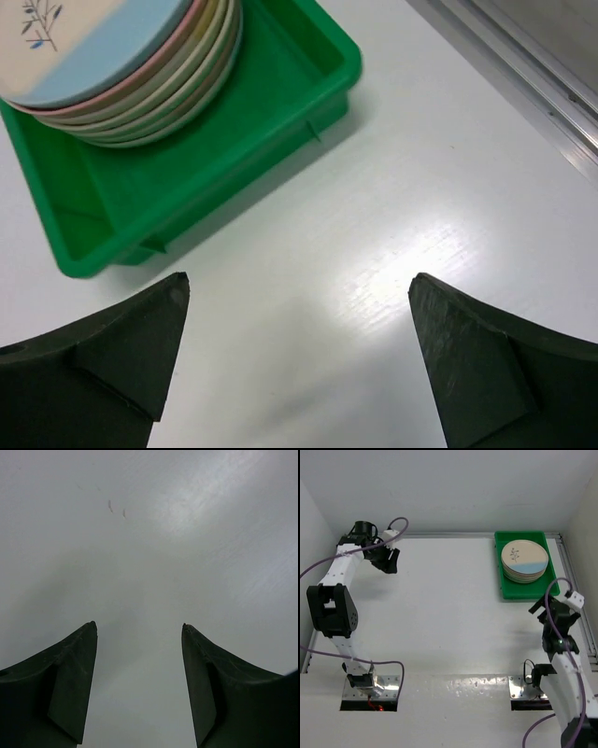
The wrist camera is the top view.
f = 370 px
(1) What depth does the camera see the bin at (234, 159) at, in inches?
Solution: 9.2
(2) How far does the bin at (234, 159) sit to either side of the jaws, in inches? Positive means right.
Solution: -1.6
